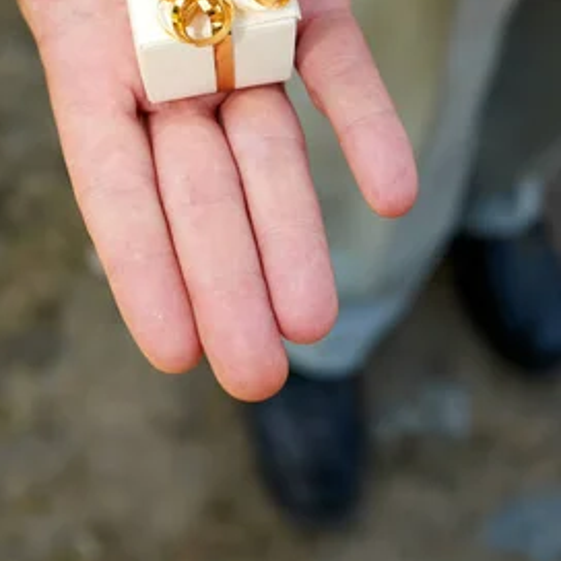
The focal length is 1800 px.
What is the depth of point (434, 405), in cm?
162.8
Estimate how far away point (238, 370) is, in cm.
97.6
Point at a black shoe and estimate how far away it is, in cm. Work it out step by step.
Location: (312, 448)
Opposite edges: (306, 376), (318, 526)
Apparent size = √((318 − 306)² + (526 − 376)²) = 150 px
Actual size ≈ 13.0 cm
Distance = focal length × actual size / apparent size = 1800 × 13.0 / 150 = 156.0 cm
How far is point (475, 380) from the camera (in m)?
1.64
